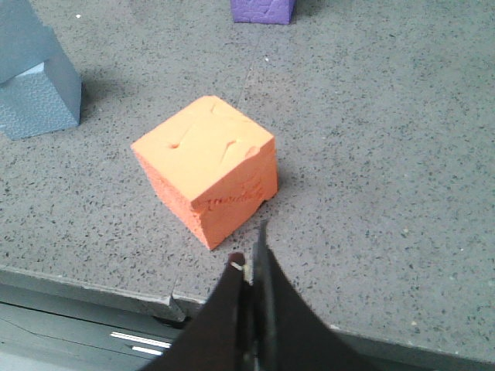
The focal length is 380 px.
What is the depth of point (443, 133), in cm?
28.3
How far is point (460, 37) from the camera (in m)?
0.347
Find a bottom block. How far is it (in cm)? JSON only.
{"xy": [40, 100], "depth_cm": 29.9}
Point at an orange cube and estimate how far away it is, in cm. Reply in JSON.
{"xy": [209, 162], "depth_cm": 21.1}
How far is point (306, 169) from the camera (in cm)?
27.6
